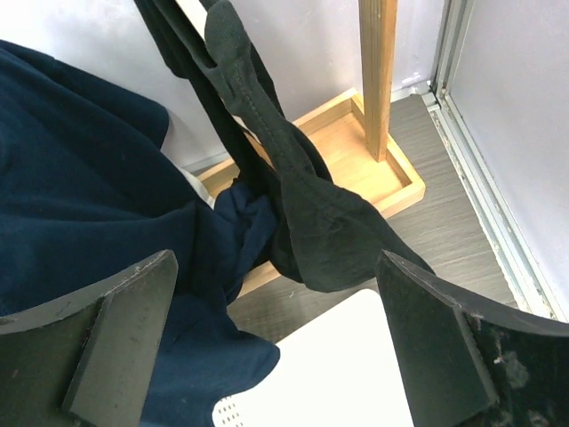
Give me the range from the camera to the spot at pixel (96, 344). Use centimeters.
8.7 cm.
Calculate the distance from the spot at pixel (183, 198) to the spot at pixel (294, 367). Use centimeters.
33.2 cm.
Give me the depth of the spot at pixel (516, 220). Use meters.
0.570 m.
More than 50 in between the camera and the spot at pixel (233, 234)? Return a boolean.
False
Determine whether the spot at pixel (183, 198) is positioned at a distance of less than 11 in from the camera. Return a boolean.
False
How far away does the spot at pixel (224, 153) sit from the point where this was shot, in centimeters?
76.0 cm.
